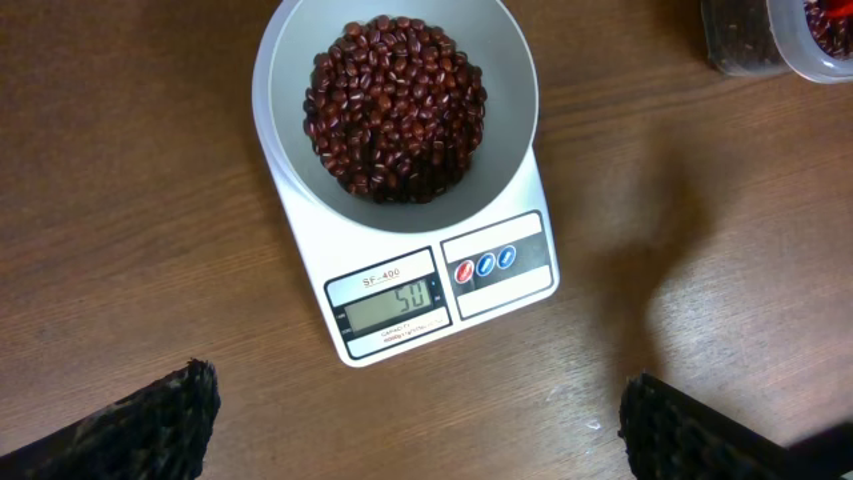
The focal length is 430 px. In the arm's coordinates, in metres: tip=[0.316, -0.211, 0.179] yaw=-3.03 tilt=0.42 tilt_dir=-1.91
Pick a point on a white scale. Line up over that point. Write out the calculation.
White scale: at (409, 287)
Where the gripper would land: (371, 275)
Gap right in the image ≈ 0.023 m
Gap up in the image ≈ -0.009 m
Image right, in the arm's axes = (cos(yaw), sin(yaw)) = (cos(-3.03), sin(-3.03)) = (-0.994, -0.111)
Image up, in the arm's axes = (-sin(yaw), cos(yaw)) = (0.111, -0.994)
Move = gap right × image right + gap up × image up = 0.023 × (-0.994, -0.111) + (-0.009) × (0.111, -0.994) = (-0.024, 0.006) m
Target = tip + move = (0.316, -0.211) + (-0.024, 0.006) = (0.292, -0.205) m
Distance to move = √((-0.024)² + 0.006²) = 0.025 m
Lined up before the move (within 0.02 m)? 0.025 ≥ 0.02, so no
